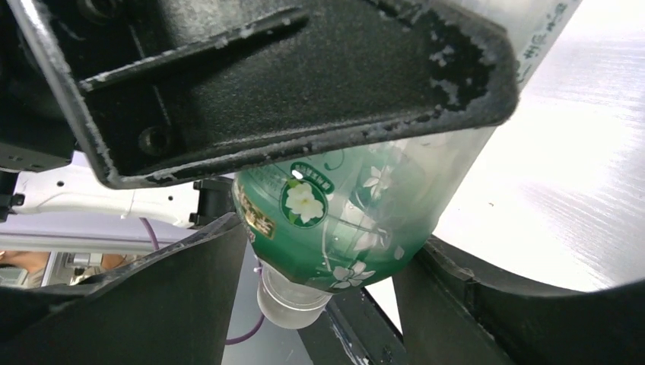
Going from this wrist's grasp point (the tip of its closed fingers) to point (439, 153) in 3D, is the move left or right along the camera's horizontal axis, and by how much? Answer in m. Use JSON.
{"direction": "right", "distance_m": 0.028}

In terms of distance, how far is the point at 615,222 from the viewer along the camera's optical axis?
0.600 feet

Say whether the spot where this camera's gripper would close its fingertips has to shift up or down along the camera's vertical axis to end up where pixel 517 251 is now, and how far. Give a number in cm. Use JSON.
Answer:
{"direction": "down", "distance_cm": 3.0}

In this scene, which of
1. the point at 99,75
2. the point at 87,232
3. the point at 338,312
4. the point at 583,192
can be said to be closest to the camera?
the point at 99,75

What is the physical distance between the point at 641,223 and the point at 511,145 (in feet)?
0.291

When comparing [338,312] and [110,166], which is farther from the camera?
[338,312]

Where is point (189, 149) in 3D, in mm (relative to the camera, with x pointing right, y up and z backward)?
(-29, 7, -72)

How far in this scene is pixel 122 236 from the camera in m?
0.769

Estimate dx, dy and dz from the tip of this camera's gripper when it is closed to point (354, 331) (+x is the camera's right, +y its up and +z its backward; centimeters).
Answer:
(4.1, -14.7, -20.9)

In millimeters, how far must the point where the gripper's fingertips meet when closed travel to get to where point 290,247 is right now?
66

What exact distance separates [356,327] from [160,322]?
32.2cm

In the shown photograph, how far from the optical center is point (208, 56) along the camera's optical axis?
2.47 inches

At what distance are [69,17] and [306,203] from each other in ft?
0.198

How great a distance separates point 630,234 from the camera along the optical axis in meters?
0.177

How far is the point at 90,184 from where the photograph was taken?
39.1 cm

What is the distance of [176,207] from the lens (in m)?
0.443

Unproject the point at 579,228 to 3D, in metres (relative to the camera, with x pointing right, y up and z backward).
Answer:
(0.158, -0.029, -0.197)

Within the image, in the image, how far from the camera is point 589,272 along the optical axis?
18.9 cm

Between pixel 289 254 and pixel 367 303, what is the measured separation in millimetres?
293

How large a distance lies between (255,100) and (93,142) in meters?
0.034

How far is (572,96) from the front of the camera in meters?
0.211

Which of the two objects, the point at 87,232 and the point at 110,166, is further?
the point at 87,232

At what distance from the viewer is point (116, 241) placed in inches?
30.14

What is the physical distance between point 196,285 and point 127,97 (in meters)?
0.052

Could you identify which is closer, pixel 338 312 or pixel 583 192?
pixel 583 192

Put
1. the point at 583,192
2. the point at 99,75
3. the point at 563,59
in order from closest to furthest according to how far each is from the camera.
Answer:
1. the point at 99,75
2. the point at 583,192
3. the point at 563,59

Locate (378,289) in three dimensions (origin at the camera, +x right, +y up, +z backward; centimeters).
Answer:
(6.0, -11.1, -33.7)
